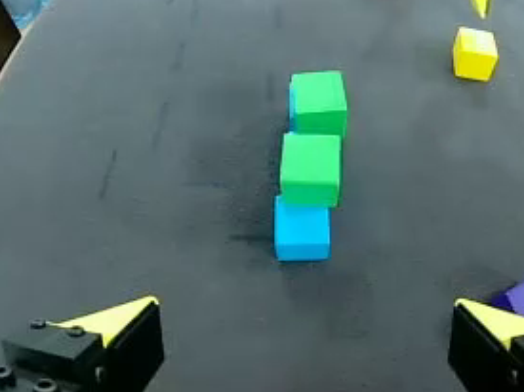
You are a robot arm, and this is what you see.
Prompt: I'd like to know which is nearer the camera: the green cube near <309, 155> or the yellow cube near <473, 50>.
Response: the green cube

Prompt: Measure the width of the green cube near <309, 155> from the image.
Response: 3.0 cm

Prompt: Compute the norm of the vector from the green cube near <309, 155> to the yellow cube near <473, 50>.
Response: 17.4 cm

